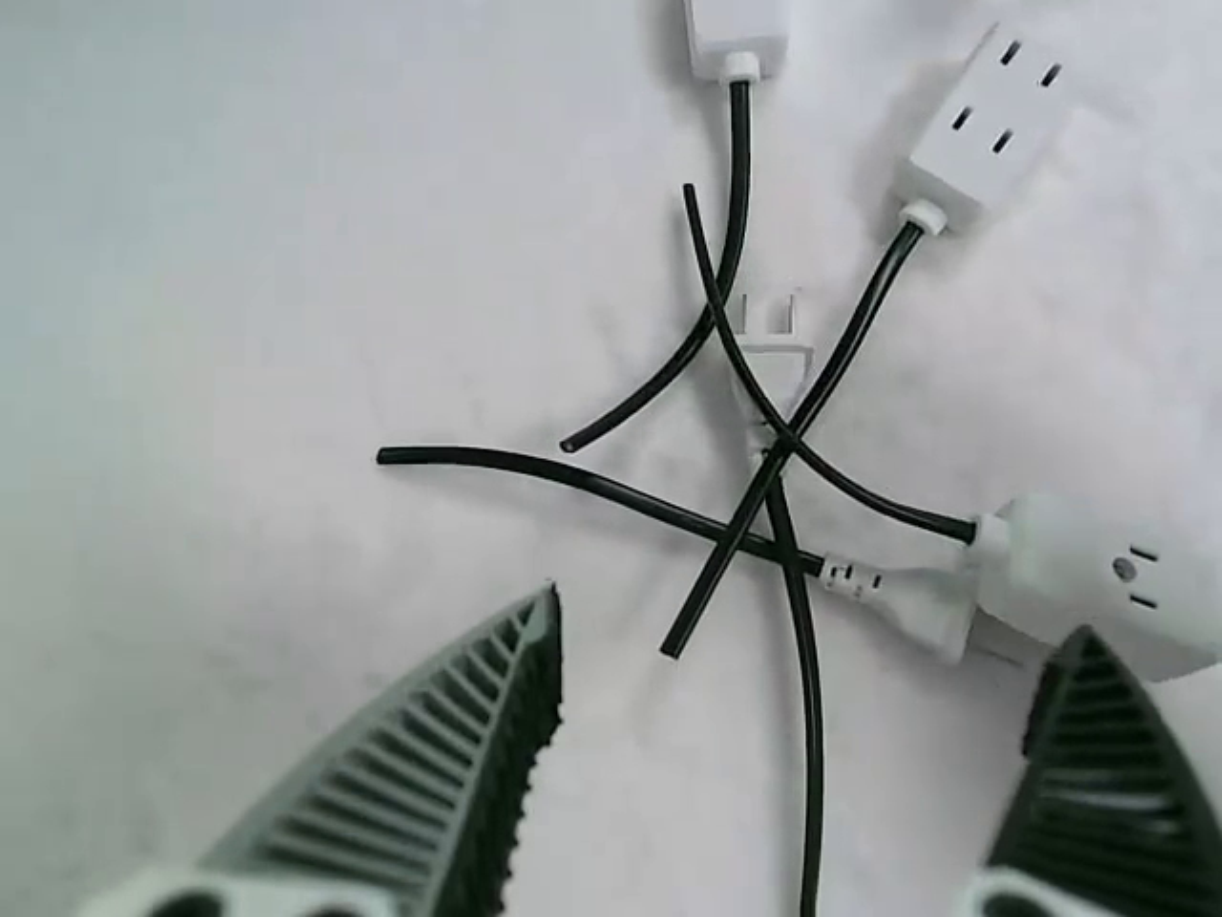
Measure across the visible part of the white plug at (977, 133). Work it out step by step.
Real size ≈ 2.6 cm
Opposite edges: (939, 109), (1031, 168)
Apparent size = √((1031 − 939)² + (168 − 109)²) = 109 px
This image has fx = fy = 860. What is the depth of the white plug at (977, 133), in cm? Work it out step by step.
Distance = focal length × real size ÷ apparent size = 860 × 2.6 ÷ 109 = 20.5 cm
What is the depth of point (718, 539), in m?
0.212
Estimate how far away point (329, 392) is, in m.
0.241
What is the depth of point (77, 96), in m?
0.270
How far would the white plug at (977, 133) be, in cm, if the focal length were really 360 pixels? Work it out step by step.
Distance = focal length × real size ÷ apparent size = 360 × 2.6 ÷ 109 = 8.6 cm
